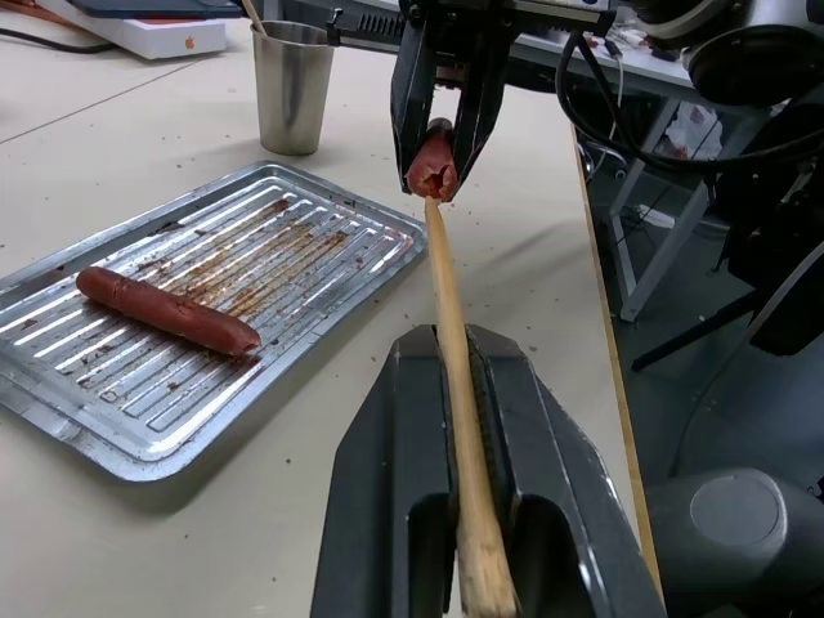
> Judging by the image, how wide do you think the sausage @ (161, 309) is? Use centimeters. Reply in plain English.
A gripper closing on the sausage @ (161, 309) needs an opening of about 1.6 cm.
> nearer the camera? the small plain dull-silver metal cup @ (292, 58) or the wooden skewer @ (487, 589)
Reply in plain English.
Looking at the small plain dull-silver metal cup @ (292, 58) and the wooden skewer @ (487, 589), what sits nearer the lens is the wooden skewer.
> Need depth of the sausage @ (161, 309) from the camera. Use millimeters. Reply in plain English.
In camera coordinates, the sausage @ (161, 309) has a depth of 227 mm.
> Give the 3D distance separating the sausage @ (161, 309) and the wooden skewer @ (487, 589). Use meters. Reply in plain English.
Taking depth into account, the sausage @ (161, 309) and the wooden skewer @ (487, 589) are 0.208 m apart.
